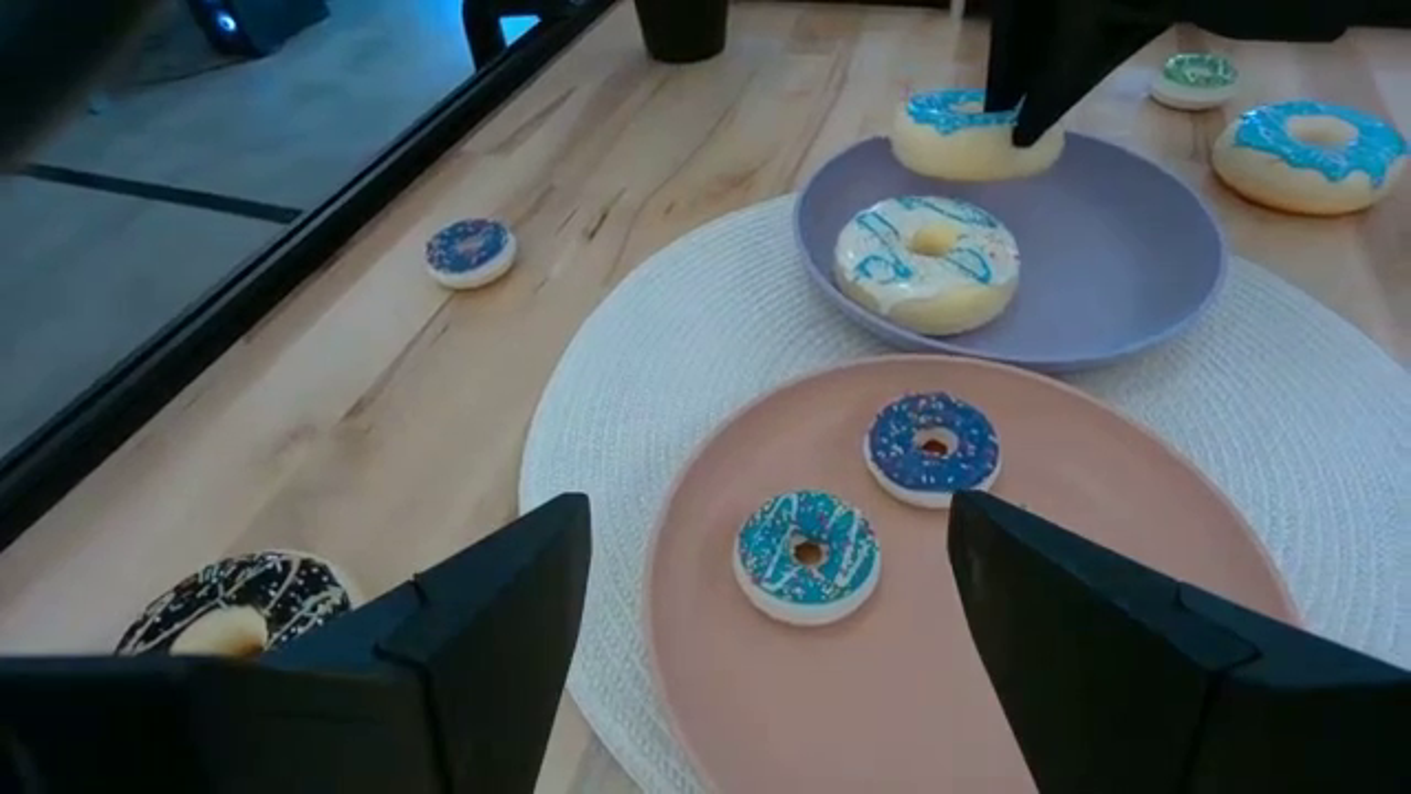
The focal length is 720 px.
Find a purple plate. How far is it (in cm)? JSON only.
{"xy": [1114, 230], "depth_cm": 36.6}
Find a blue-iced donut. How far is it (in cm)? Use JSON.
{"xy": [805, 541], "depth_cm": 24.1}
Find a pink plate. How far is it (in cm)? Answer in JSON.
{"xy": [845, 706], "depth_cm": 21.5}
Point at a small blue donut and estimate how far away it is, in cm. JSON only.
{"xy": [1374, 151], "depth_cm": 36.3}
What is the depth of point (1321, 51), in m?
0.49
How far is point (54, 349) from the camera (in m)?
1.65
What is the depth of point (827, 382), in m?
0.28
